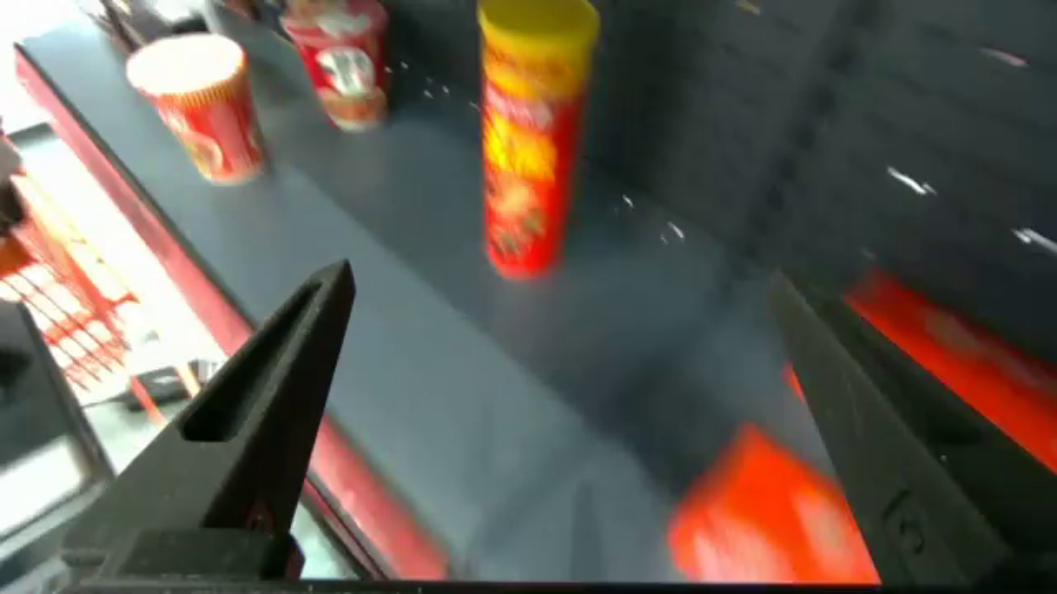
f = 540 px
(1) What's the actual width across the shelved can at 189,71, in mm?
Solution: 83 mm
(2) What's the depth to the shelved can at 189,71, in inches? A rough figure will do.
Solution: 18 in
